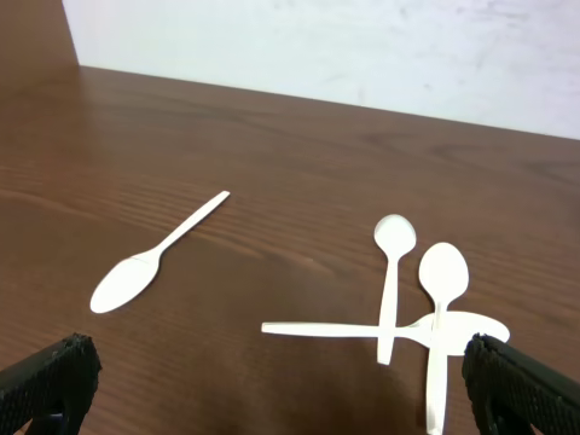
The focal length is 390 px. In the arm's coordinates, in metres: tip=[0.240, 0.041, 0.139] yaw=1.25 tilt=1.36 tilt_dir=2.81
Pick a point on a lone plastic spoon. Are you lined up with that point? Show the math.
Lone plastic spoon: pixel (131, 280)
Spot straight below the gripper: below the image
Error right in the image ~ -0.106 m
Error up in the image ~ 0.155 m
Image right, in the arm's axes = (cos(yaw), sin(yaw)) = (cos(1.25), sin(1.25)) = (0.315, 0.949)
Image up, in the arm's axes = (-sin(yaw), cos(yaw)) = (-0.949, 0.315)
Move = error right * image right + error up * image up = -0.106 * (0.315, 0.949) + 0.155 * (-0.949, 0.315) = (-0.180, -0.052) m
Goal = tip + move = (0.240, 0.041) + (-0.180, -0.052) = (0.060, -0.011) m
Distance to move = sqrt((-0.180)**2 + (-0.052)**2) = 0.187 m
Lined up (within 0.02 m)? 0.187 >= 0.02, so no
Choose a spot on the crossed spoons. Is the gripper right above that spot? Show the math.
Crossed spoons: pixel (444, 274)
Spot straight below the gripper: below the image
Error right in the image ~ 0.142 m
Error up in the image ~ 0.167 m
Image right, in the arm's axes = (cos(yaw), sin(yaw)) = (cos(1.25), sin(1.25)) = (0.315, 0.949)
Image up, in the arm's axes = (-sin(yaw), cos(yaw)) = (-0.949, 0.315)
Move = error right * image right + error up * image up = 0.142 * (0.315, 0.949) + 0.167 * (-0.949, 0.315) = (-0.114, 0.187) m
Goal = tip + move = (0.240, 0.041) + (-0.114, 0.187) = (0.126, 0.228) m
Distance to move = sqrt((-0.114)**2 + 0.187**2) = 0.219 m
Lined up (within 0.02 m)? 0.219 >= 0.02, so no
